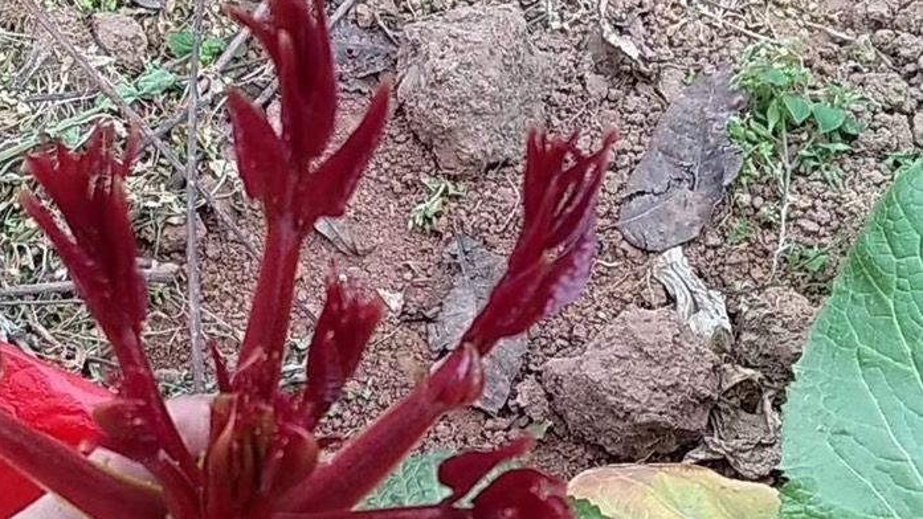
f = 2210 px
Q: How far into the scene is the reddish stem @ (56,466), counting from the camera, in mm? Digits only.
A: 421
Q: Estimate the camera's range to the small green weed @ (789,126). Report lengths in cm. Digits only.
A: 78.8
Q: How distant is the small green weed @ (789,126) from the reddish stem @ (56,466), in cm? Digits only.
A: 44.0
